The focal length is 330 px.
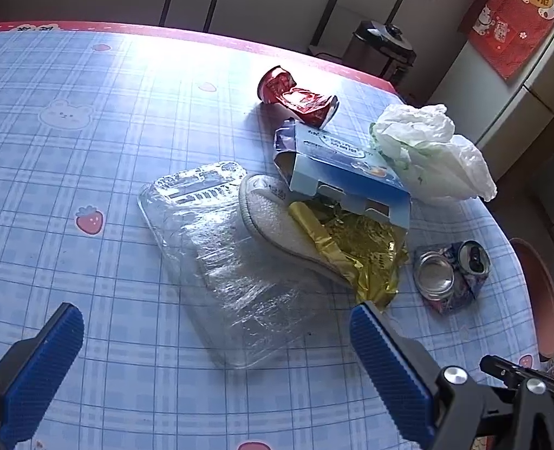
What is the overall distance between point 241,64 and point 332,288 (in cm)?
37.2

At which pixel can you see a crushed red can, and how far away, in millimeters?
[296, 95], 421 millimeters

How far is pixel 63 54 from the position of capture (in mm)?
366

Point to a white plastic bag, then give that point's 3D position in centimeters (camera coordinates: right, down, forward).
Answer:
(429, 154), at (17.1, -7.4, 33.8)

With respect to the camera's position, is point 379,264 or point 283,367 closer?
point 283,367

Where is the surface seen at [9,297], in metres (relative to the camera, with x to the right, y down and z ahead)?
(-0.201, 0.059, 0.191)

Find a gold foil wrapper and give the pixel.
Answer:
(358,246)

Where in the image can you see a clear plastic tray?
[217,257]

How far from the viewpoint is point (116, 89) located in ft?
1.17

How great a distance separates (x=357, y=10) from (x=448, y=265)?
4.633 ft

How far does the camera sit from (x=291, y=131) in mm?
334

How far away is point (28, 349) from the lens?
2.64 inches

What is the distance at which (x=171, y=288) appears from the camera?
0.25 m

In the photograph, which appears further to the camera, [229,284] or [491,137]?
[491,137]

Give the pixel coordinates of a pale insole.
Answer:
[272,219]

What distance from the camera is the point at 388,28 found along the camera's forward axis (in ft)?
3.77

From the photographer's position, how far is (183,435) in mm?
193

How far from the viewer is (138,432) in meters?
0.18

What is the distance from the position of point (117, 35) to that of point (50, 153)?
28.4 centimetres

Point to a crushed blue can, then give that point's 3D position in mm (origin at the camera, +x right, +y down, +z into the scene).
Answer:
[453, 276], at (209, 60, 349)

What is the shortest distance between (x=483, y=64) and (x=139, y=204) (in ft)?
5.84

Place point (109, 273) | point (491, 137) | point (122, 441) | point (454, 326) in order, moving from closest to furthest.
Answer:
point (122, 441)
point (109, 273)
point (454, 326)
point (491, 137)

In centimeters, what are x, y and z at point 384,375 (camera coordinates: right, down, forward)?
(3.3, 4.4, 8.8)
